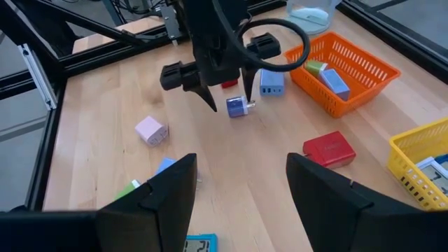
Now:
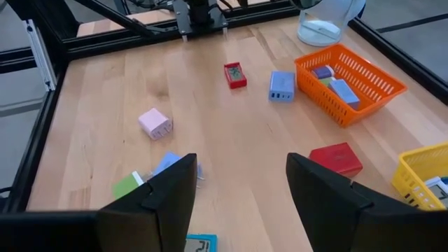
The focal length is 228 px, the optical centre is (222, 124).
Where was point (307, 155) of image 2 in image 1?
[301, 147]
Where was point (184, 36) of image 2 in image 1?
[174, 40]
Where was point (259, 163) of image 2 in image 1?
[254, 160]
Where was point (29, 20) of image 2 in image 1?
[24, 44]
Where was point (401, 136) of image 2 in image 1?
[396, 119]
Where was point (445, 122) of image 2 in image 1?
[441, 99]
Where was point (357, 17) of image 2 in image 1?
[345, 0]
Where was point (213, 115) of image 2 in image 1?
[207, 117]
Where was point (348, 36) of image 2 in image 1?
[338, 21]
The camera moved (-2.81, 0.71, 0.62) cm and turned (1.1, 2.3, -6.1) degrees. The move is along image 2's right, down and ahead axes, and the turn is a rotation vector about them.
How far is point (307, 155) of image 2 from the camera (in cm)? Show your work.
In image 1: (301, 147)
Lens distortion: small
Corrected for the turn = (301, 147) rotated by (-1.1, -2.3, 6.1) degrees = (288, 159)
Disparity in x = 288 − 307 = -19 px
Pixels from centre = 288 − 222 = 66 px
Depth = (focal length × move right − pixels from centre × move ahead) ÷ disparity = (228 × (-2.81) − 66 × 0.62) ÷ (-19) = (-640.68 − 40.92) ÷ (-19) = -681.6 ÷ (-19) = 35.9 cm
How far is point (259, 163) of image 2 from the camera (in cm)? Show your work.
In image 1: (254, 160)
Lens distortion: small
Corrected for the turn = (254, 160) rotated by (-1.1, -2.3, 6.1) degrees = (241, 167)
Disparity in x = 241 − 259 = -18 px
Pixels from centre = 241 − 222 = 19 px
Depth = (focal length × move right − pixels from centre × move ahead) ÷ disparity = (228 × (-2.81) − 19 × 0.62) ÷ (-18) = (-640.68 − 11.78) ÷ (-18) = -652.46 ÷ (-18) = 36.2 cm
